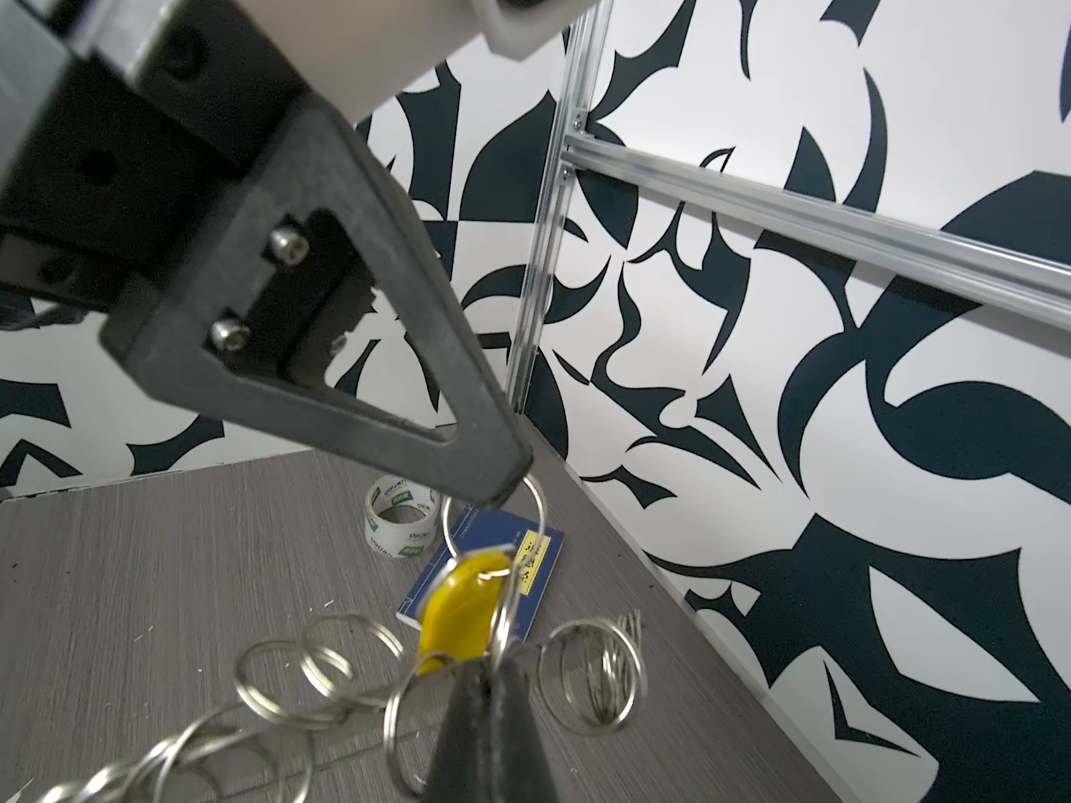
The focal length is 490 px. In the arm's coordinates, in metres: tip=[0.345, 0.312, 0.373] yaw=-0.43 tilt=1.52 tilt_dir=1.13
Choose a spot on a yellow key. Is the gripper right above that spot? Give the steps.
Yellow key: pixel (478, 588)
Going straight down, the gripper lands at: (482, 684)
Offset right in the image ≈ -0.001 m
Offset up in the image ≈ 0.021 m
Image right, in the arm's axes = (cos(yaw), sin(yaw)) = (cos(-0.43), sin(-0.43)) = (0.909, -0.417)
Image up, in the arm's axes = (-sin(yaw), cos(yaw)) = (0.417, 0.909)
Move = offset right × image right + offset up × image up = -0.001 × (0.909, -0.417) + 0.021 × (0.417, 0.909) = (0.008, 0.020) m
Goal = tip + move = (0.345, 0.312) + (0.008, 0.020) = (0.353, 0.332) m
Length of the move = √(0.008² + 0.020²) = 0.022 m
Lined up (within 0.02 m)? 0.022 ≥ 0.02, so no
